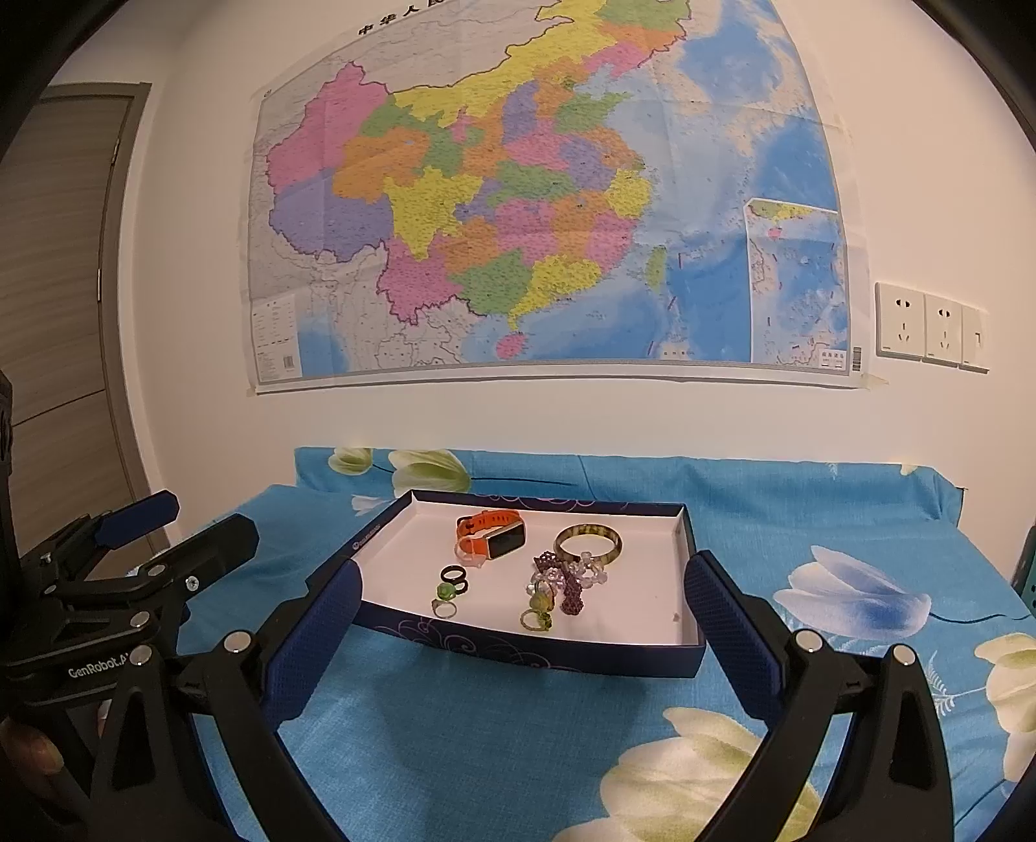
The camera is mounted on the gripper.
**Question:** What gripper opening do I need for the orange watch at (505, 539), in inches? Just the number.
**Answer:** 2.7

